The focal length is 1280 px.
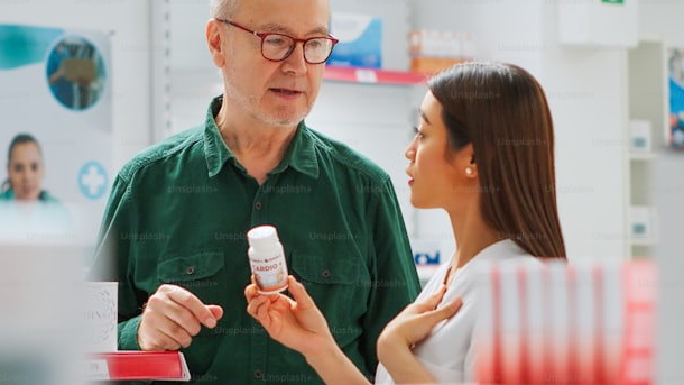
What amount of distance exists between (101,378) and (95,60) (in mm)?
3983

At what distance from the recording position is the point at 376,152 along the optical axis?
6.53 meters

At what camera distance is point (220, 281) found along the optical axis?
2.64 metres

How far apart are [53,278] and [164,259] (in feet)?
5.53

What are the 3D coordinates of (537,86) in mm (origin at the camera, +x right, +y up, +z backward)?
(323, 174, -2124)

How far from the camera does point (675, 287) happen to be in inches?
44.7

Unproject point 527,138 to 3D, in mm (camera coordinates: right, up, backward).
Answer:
(303, 88, -2102)

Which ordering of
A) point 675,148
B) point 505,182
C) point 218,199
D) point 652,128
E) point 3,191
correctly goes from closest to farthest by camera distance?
1. point 675,148
2. point 505,182
3. point 218,199
4. point 3,191
5. point 652,128

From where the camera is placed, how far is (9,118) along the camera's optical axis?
5755mm

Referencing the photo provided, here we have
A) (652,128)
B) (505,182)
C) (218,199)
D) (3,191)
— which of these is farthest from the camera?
(652,128)

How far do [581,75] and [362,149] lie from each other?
116 cm

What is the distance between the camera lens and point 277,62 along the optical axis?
2.62m

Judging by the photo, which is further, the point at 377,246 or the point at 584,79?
the point at 584,79

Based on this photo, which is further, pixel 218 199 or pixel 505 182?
pixel 218 199

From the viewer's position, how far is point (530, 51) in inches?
253

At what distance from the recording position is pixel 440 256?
6417 millimetres

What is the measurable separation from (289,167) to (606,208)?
4.13 m

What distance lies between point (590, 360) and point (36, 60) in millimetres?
4846

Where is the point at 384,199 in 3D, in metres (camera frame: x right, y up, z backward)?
(0.09, -0.01, -2.79)

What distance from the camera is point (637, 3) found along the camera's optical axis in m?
6.56

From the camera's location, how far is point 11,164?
5.74 metres

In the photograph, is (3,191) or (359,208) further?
(3,191)

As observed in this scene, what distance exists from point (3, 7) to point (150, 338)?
381 centimetres
